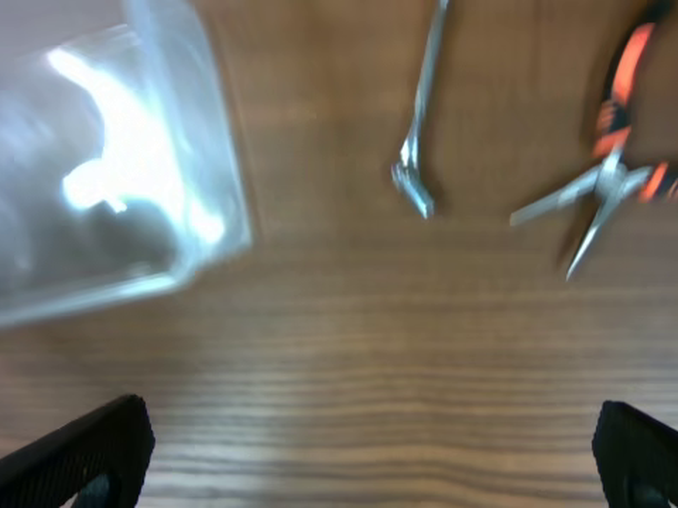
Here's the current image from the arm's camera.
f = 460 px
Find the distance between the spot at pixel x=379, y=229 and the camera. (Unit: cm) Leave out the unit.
29.6
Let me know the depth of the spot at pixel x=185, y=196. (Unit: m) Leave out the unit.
0.324
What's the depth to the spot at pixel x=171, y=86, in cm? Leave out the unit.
31.7
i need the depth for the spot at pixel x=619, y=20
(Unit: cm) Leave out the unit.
25.2
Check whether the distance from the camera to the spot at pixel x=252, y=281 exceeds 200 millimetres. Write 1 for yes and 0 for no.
1
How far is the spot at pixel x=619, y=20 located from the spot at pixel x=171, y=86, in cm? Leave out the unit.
28.4
